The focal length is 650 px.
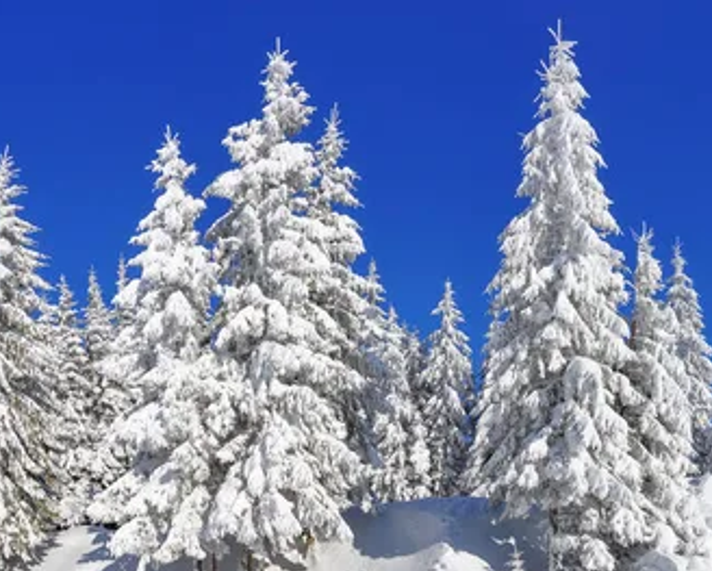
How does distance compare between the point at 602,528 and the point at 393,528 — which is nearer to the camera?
the point at 602,528

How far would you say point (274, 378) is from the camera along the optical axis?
63.6 ft

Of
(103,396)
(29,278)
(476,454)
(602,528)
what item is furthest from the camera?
(103,396)

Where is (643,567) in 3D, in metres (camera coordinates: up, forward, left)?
(-7.50, 15.73, -7.61)

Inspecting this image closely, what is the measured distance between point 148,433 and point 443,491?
27.4 m

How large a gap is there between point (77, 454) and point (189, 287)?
2052 centimetres

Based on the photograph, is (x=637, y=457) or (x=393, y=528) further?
(x=393, y=528)

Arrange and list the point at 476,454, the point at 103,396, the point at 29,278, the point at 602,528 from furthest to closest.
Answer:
the point at 103,396 → the point at 29,278 → the point at 476,454 → the point at 602,528

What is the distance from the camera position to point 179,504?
64.8 feet

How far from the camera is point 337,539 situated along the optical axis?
21.5 metres

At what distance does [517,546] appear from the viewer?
19.0 metres

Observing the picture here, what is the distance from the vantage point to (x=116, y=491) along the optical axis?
21521 millimetres

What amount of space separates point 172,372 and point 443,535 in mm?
9735

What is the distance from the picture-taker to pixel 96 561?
84.8 ft

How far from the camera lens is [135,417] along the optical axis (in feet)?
67.7

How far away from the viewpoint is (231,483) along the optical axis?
61.6 ft

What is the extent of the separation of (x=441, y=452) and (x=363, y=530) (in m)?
21.2

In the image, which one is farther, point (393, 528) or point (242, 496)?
point (393, 528)

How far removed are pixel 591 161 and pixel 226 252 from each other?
11.7 meters

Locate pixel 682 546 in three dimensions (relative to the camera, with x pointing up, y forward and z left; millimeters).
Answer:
(-7245, 16400, -9078)

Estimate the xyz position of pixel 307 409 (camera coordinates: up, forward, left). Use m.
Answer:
(-3.70, 19.48, 1.37)

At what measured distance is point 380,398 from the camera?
2359cm

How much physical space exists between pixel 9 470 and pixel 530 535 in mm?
19837
